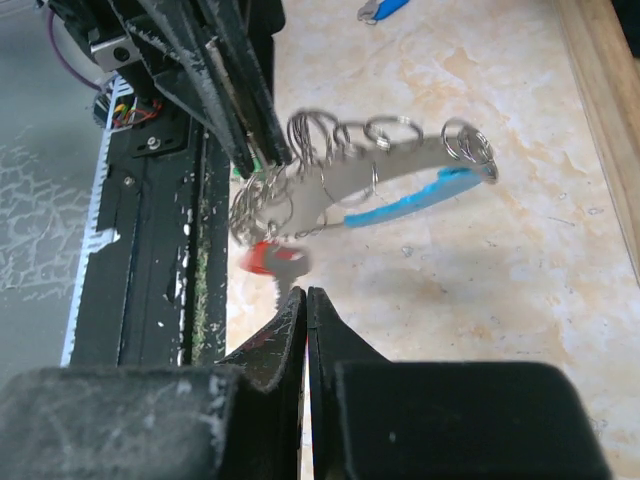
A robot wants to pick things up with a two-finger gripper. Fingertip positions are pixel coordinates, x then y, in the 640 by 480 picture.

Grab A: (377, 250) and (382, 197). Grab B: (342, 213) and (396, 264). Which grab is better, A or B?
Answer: A

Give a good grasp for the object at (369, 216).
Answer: [[354, 235], [385, 207]]

